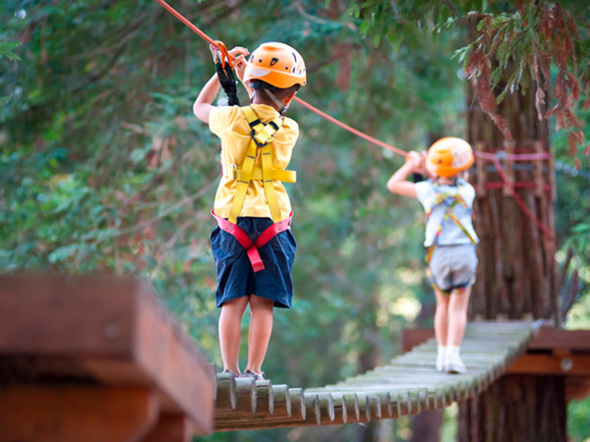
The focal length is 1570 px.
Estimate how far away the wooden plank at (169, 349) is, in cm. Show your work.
Edge pixels: (140, 282), (208, 432)
Physical span ~ 36.2 cm
Apparent span = sqrt((208 - 140)**2 + (432 - 282)**2) = 165 px
Depth = focal length * physical span / apparent span = 1570 * 36.2 / 165 = 344.4 cm
